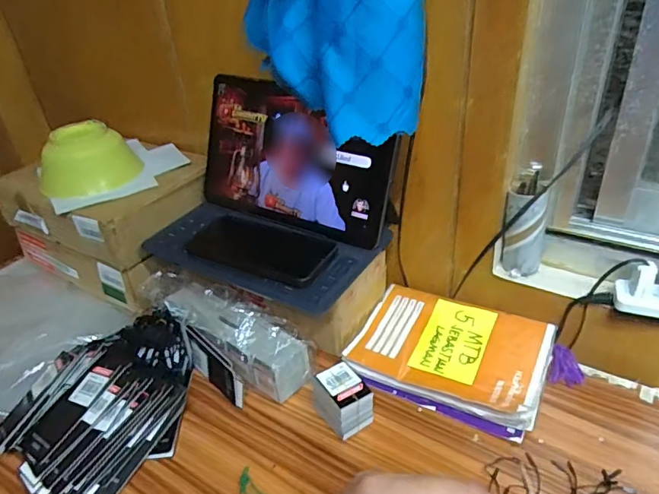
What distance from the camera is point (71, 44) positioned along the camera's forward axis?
86.4 centimetres

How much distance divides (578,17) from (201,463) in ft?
1.82

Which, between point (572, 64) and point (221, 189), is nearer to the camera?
point (572, 64)

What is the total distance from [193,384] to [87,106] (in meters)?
0.60

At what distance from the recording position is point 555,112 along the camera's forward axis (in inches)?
20.08

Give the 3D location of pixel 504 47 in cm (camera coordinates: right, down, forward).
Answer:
(16.0, -18.2, 45.8)

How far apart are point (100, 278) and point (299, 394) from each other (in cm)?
33.1

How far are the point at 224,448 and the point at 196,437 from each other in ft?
0.11

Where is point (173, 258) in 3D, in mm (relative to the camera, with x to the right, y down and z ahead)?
(-188, 13, 603)

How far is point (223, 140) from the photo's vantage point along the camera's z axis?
666 mm

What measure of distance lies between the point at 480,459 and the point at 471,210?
0.26 metres

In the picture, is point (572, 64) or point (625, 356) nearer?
point (572, 64)

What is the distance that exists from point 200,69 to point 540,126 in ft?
1.47

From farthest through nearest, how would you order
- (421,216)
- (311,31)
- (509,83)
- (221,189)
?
1. (221,189)
2. (421,216)
3. (509,83)
4. (311,31)

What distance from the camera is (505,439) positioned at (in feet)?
1.59

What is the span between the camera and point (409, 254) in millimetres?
644

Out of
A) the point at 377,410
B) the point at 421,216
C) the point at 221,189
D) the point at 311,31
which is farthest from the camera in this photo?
the point at 221,189

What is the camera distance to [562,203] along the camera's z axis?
0.56 m

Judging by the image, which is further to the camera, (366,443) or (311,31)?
(366,443)

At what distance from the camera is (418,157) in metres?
0.57

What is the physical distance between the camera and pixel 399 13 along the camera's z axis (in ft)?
1.29

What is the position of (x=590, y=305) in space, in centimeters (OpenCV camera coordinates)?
(27.9, 6.2, 53.5)

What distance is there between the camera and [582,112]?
0.51m
